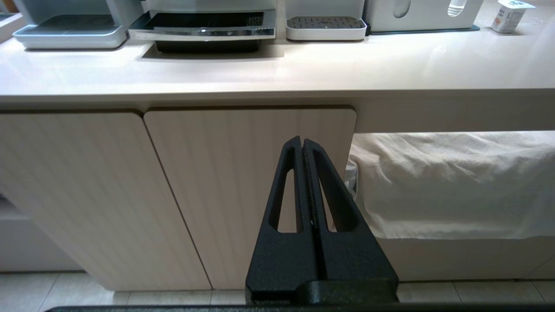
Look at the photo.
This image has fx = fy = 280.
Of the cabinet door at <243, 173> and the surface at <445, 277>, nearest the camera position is the cabinet door at <243, 173>.
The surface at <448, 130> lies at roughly 57.9cm from the camera.
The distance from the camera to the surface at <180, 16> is 62.5cm.
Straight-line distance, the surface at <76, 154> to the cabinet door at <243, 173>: 34.9cm.
